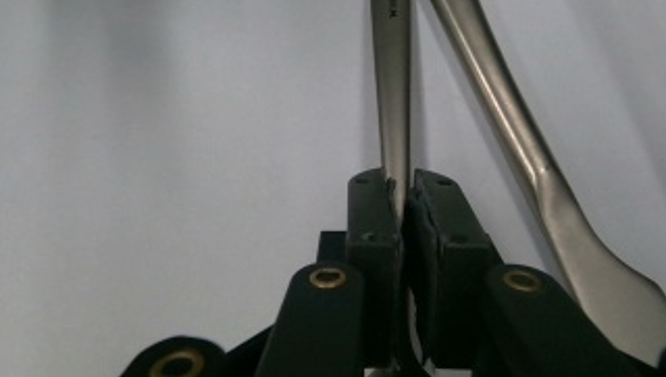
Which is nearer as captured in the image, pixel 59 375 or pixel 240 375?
pixel 240 375

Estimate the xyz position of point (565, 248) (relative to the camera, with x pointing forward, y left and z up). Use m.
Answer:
(0.110, -0.058, -0.015)

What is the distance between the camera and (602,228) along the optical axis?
0.11 m

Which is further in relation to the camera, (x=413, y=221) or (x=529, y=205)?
(x=529, y=205)

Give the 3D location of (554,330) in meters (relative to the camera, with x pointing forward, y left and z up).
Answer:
(0.058, -0.029, -0.018)

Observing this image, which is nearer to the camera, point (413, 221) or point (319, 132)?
point (413, 221)

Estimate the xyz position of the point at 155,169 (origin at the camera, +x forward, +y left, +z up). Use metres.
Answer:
(0.131, 0.050, 0.005)

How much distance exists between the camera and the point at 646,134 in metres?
0.12

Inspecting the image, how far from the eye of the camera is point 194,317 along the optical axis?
0.12 meters

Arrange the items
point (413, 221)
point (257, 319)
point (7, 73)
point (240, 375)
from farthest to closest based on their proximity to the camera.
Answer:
point (7, 73), point (257, 319), point (413, 221), point (240, 375)

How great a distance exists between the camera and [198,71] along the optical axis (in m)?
0.14

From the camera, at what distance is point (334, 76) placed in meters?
0.14

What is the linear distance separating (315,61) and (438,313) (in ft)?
0.29

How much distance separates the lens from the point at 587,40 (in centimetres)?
13.1

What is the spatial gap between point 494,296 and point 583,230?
61 millimetres

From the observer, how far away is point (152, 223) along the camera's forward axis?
0.412ft

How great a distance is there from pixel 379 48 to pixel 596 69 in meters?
0.06

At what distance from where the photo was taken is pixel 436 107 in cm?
12.8

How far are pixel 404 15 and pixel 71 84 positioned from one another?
106 mm

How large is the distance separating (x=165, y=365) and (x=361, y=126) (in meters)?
0.09

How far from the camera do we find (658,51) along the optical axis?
127 millimetres

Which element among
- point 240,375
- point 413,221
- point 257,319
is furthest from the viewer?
point 257,319

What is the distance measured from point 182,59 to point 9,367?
3.73 inches
